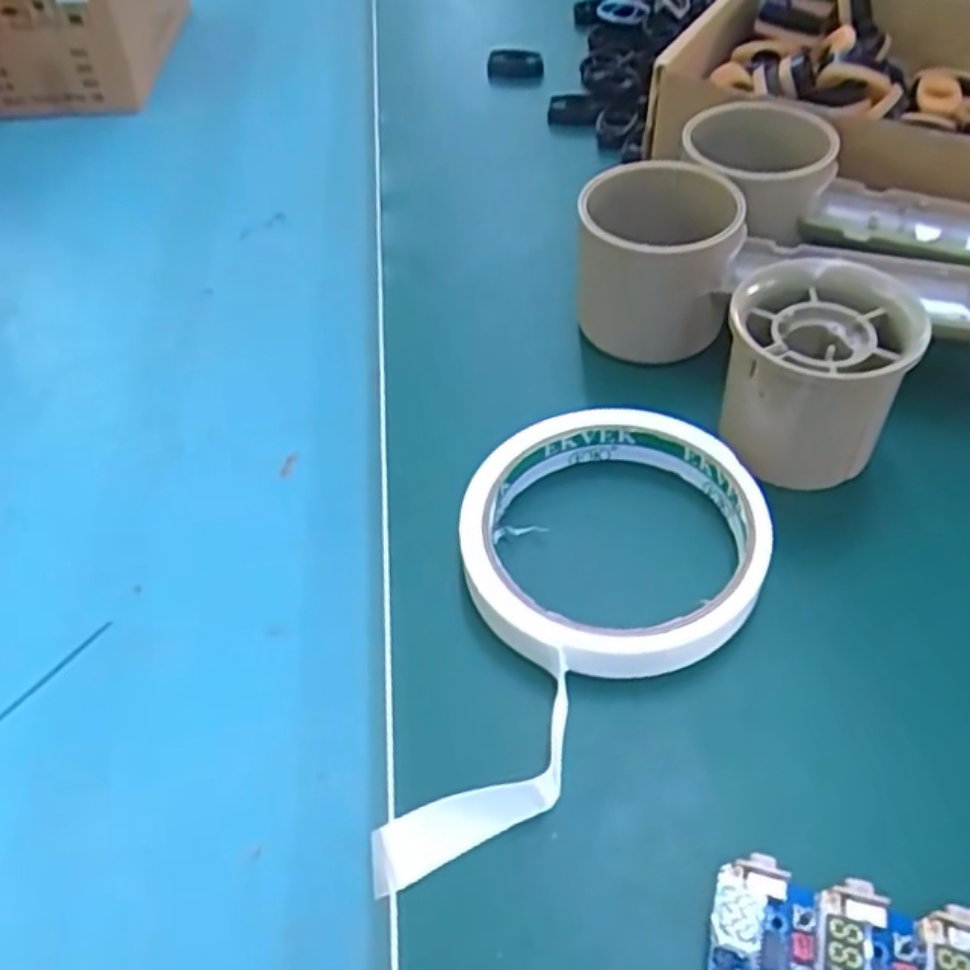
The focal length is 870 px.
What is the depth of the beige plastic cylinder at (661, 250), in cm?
32.7
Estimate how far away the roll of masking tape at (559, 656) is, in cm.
24.9
